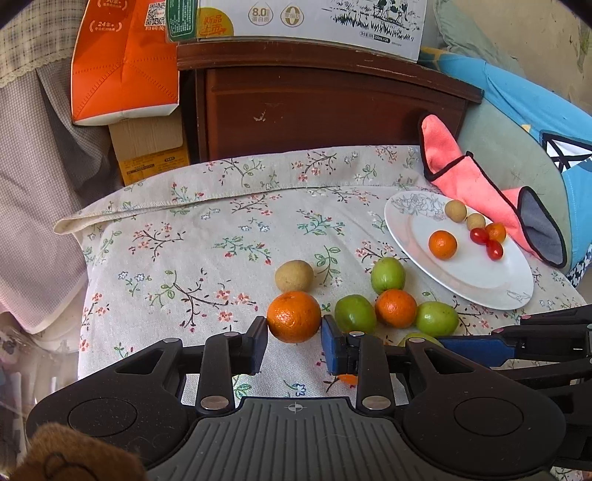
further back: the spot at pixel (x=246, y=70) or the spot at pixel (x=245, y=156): the spot at pixel (x=245, y=156)
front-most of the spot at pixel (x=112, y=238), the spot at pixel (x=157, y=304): the spot at pixel (x=157, y=304)
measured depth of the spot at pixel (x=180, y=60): 21.2 centimetres
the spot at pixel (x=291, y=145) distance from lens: 34.0 centimetres
